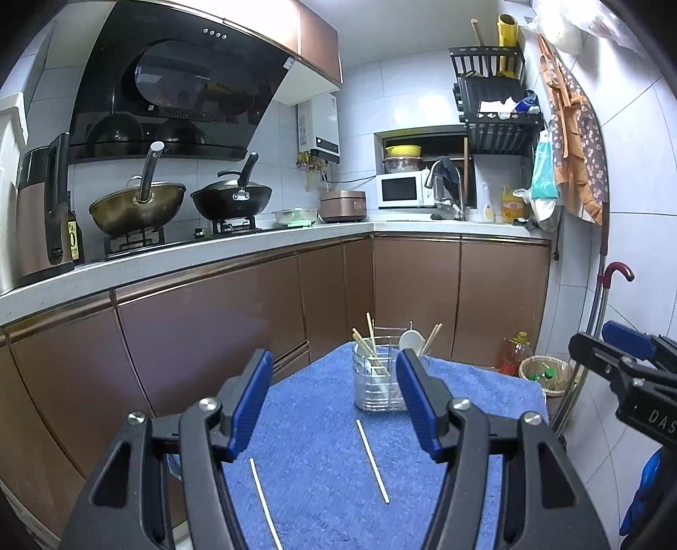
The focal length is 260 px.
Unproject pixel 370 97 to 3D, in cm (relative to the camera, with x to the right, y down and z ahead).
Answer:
(26.7, -142.5, 159.5)

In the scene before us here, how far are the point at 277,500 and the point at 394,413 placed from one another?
0.281 meters

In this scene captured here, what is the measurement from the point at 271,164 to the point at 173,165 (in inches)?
25.02

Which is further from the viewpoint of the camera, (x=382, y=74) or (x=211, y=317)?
(x=382, y=74)

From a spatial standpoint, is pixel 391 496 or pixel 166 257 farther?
pixel 166 257

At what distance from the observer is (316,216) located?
4.458ft

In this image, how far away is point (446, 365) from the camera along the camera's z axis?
1.961ft

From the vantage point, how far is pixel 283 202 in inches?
59.77

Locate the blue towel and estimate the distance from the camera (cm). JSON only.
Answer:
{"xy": [321, 473], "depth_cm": 32.8}

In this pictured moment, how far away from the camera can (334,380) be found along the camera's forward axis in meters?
0.587

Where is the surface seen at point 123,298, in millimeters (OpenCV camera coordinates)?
(-391, 25, 363)

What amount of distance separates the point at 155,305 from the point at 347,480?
0.467 metres

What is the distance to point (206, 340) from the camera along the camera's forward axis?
0.541 meters

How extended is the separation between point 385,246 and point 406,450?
104.7 cm

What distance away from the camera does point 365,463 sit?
1.133ft

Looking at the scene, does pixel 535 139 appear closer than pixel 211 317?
No

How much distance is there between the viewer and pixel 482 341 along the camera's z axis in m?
1.121

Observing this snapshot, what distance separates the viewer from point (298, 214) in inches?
50.38
